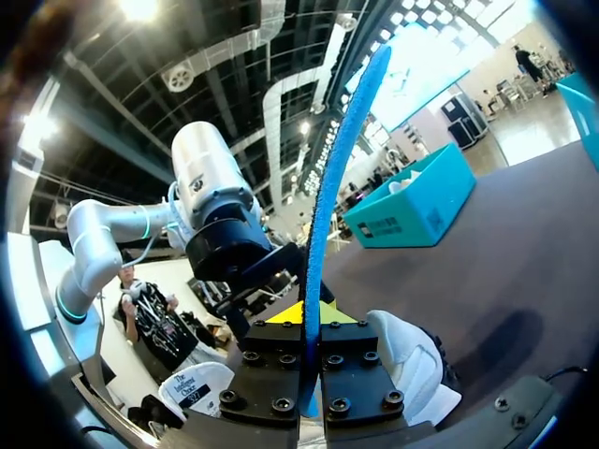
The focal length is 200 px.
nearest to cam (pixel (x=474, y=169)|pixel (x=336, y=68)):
Pixel (x=474, y=169).
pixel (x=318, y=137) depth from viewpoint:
6.87 metres.
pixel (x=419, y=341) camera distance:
0.11 metres.
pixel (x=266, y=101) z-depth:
4.76 metres.
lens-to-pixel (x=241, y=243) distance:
0.17 metres.
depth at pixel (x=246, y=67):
3.70 metres.
